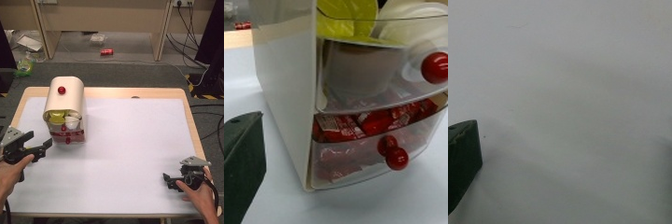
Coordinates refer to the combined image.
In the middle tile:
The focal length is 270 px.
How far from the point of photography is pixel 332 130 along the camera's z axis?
191mm

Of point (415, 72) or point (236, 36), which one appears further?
point (236, 36)

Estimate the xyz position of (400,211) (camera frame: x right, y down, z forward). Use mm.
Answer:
(55, 85, 229)

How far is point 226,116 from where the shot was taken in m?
0.287

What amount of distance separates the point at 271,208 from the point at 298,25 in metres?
0.151

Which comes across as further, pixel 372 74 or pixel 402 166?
pixel 402 166

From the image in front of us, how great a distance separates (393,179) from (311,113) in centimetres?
13.3

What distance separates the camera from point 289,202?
22.5cm

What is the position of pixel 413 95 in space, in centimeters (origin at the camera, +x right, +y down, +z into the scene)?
(4.9, -1.1, 16.8)

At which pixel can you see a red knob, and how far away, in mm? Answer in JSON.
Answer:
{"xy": [437, 67], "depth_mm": 138}

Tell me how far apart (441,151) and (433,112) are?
0.298 ft

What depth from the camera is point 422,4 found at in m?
0.166

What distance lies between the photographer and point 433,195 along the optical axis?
244mm

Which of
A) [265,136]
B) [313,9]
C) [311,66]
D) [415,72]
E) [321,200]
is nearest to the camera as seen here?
[313,9]

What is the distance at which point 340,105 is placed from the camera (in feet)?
0.522

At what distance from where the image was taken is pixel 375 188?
0.243m

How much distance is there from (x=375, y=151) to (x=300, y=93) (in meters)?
0.082

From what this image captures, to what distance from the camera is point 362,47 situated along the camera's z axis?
138 millimetres
